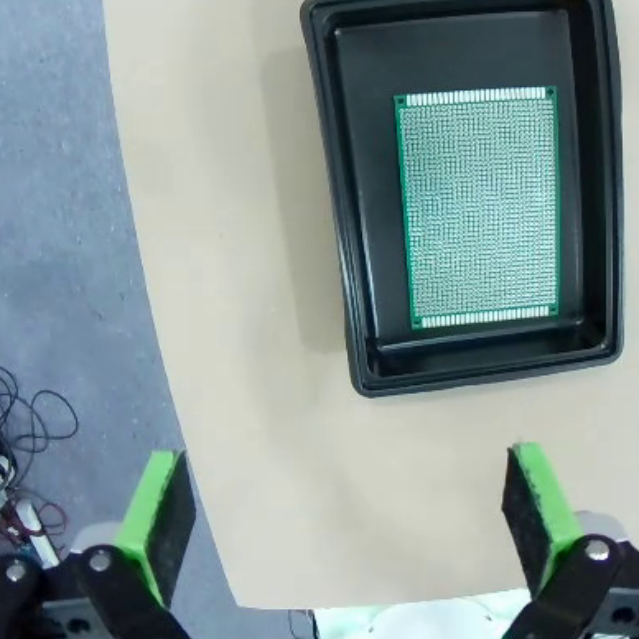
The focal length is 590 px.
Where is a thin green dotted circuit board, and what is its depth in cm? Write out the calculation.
Pixel: (476, 150)
Endpoints: (474, 90), (492, 322)
Size in pixels = √((492 − 474)² + (322 − 90)²) = 233 px
Physical size ≈ 12.0 cm
Depth = focal length × physical size ÷ size in pixels = 590 × 12.0 ÷ 233 = 30.4 cm
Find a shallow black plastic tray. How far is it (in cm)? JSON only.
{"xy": [521, 30], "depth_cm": 25.8}
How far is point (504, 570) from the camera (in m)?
0.37
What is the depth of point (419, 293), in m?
0.30
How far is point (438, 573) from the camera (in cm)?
37.1
